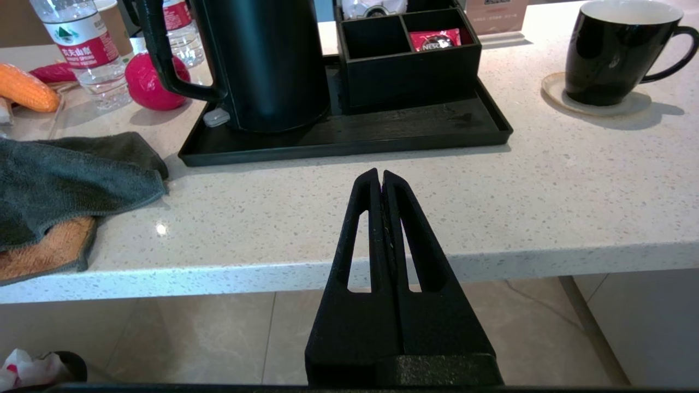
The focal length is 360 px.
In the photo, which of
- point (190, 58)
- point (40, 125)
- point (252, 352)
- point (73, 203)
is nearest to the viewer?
point (73, 203)

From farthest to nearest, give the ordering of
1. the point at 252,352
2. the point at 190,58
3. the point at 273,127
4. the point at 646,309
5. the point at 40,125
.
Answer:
the point at 252,352 > the point at 646,309 > the point at 190,58 > the point at 40,125 > the point at 273,127

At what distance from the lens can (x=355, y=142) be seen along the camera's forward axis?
1.215ft

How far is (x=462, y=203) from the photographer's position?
330 mm

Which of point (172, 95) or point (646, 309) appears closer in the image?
point (172, 95)

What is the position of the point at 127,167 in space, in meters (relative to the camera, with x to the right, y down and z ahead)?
(-0.201, -0.029, 0.314)

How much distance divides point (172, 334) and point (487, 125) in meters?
1.170

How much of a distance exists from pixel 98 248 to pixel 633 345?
3.704ft

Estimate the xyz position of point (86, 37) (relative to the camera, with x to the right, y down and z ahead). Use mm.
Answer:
(-327, -200, 429)

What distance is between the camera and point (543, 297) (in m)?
1.126

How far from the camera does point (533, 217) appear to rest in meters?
0.312

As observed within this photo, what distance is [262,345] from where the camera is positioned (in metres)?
1.098

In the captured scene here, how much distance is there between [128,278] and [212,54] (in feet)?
0.737

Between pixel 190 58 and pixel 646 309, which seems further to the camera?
pixel 646 309

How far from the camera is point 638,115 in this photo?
399 mm

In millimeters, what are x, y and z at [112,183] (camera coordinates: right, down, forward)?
(-217, -16, 318)

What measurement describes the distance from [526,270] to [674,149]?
0.708 feet

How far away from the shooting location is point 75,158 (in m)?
0.312

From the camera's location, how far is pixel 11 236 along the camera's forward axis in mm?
290

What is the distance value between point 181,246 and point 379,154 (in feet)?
0.695

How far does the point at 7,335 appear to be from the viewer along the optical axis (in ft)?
3.882

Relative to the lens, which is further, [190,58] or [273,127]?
[190,58]

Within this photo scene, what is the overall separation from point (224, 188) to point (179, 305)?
1.047m
